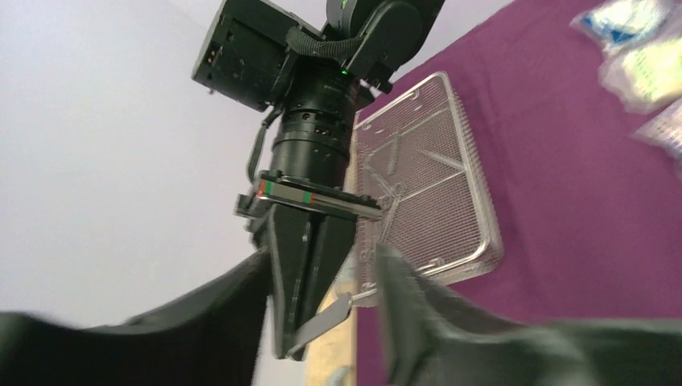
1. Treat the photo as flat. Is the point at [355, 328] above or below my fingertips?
below
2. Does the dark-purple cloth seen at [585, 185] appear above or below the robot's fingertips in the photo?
above
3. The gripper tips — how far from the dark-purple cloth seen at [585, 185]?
0.388 metres
